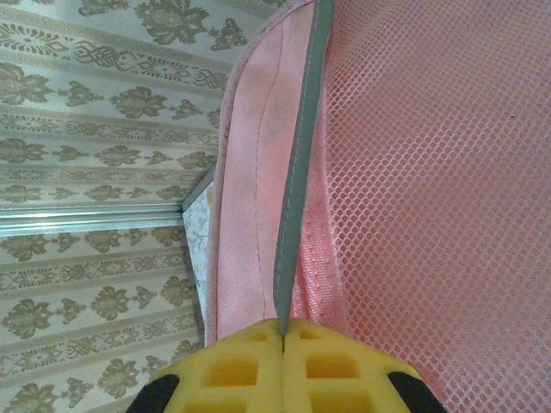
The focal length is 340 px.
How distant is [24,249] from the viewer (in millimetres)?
626

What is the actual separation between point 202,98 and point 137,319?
18.80 inches

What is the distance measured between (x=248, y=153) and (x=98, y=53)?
0.321 m

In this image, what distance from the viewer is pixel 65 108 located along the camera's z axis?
0.421 meters

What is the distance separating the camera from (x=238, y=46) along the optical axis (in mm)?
401

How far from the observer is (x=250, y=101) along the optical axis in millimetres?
140

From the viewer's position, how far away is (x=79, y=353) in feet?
2.009

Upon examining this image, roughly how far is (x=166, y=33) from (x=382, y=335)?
0.368m

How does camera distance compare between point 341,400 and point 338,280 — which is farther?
point 338,280

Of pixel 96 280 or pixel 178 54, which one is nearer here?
pixel 178 54

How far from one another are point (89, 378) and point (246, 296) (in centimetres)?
64.8

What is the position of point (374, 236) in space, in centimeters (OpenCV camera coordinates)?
(3.5, 1.1, 12.3)

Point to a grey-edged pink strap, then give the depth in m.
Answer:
(297, 173), 0.097 m

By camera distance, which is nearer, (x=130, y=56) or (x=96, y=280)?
(x=130, y=56)

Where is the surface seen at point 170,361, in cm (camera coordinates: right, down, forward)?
(-22.2, 32.2, 69.1)

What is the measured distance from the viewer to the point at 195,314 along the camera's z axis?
0.757 m

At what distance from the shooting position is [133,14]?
12.88 inches

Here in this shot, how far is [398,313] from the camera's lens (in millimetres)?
114
